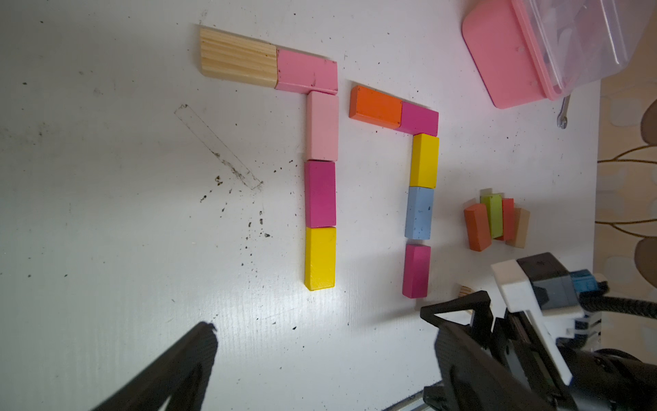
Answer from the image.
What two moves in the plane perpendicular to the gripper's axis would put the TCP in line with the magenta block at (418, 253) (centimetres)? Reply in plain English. It's 11.1 cm right and 8.7 cm down in the gripper's frame.
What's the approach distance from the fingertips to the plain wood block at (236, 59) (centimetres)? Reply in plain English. Close to 15.7 cm.
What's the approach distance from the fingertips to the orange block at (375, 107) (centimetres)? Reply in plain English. Close to 20.2 cm.
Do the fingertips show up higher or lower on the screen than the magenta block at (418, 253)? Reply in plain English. The fingertips are lower in the picture.
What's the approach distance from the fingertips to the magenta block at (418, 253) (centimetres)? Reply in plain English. Close to 16.1 cm.
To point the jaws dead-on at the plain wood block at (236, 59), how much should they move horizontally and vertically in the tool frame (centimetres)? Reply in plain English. You'd move 7.5 cm left and 10.3 cm up.
